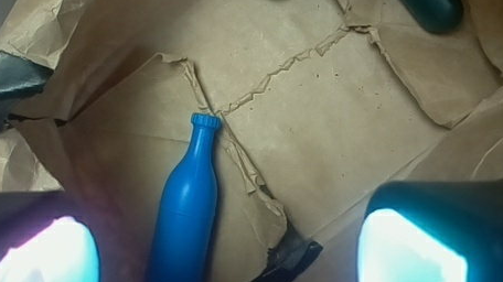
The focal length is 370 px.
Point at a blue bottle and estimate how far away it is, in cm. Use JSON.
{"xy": [185, 221], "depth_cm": 20.5}
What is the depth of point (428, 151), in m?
0.206
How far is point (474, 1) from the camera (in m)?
0.187
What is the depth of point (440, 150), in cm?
19.7
